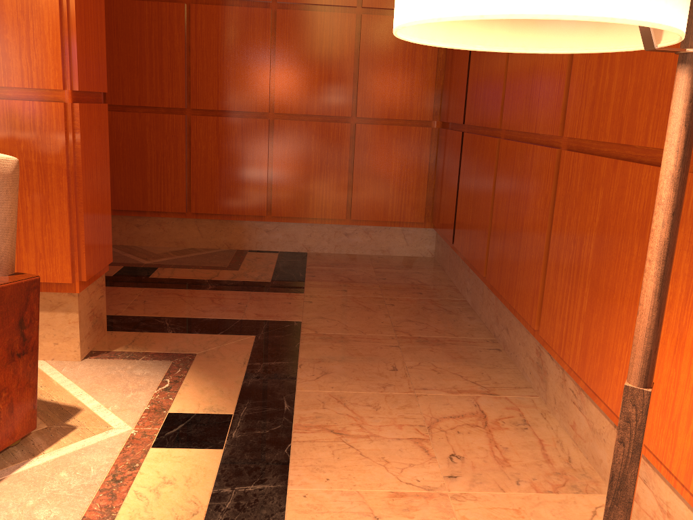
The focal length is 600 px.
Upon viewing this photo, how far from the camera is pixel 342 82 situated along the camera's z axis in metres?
4.55

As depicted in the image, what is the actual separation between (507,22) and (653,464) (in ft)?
4.57

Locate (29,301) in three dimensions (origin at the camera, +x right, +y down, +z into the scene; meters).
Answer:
(-1.03, 0.21, 1.94)

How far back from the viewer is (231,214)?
4720mm

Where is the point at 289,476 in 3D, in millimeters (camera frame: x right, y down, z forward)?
(-183, 768, 1918)

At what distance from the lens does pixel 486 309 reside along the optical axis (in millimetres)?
3376

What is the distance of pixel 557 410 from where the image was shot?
2363 mm

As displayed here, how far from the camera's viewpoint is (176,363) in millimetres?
2686

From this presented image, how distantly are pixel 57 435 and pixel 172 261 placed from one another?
2361mm

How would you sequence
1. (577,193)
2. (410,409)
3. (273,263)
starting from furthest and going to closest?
(273,263) → (410,409) → (577,193)

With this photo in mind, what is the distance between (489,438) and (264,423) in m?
0.83

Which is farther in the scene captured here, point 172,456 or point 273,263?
point 273,263

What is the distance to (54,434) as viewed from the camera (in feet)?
6.83

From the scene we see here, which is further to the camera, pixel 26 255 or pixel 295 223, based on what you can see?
pixel 295 223

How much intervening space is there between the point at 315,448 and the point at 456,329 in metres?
1.43

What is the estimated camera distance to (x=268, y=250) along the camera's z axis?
4.84 meters

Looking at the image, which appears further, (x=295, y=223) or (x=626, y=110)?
(x=295, y=223)

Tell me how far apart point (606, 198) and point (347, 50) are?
9.77ft

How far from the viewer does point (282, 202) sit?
15.5 ft

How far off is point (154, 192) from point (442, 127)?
229 centimetres

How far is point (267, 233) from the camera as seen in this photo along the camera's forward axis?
4.81 m

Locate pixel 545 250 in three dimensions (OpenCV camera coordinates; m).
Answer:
(0.81, 0.06, 2.43)

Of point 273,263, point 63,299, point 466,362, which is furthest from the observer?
point 273,263
